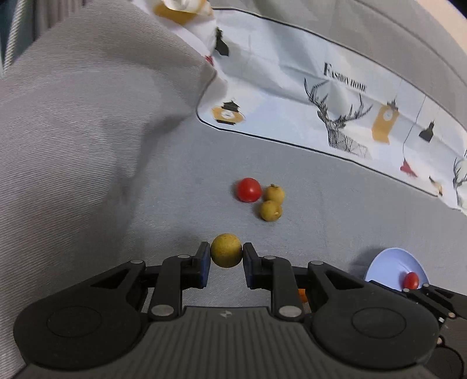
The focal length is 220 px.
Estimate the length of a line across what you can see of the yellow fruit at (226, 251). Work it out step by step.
True size ≈ 2.5 cm
Edges: (226, 233), (226, 268)
Size in pixels = 268 - 233 = 35 px
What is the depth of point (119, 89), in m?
0.146
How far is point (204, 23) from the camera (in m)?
0.272
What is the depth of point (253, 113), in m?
0.406
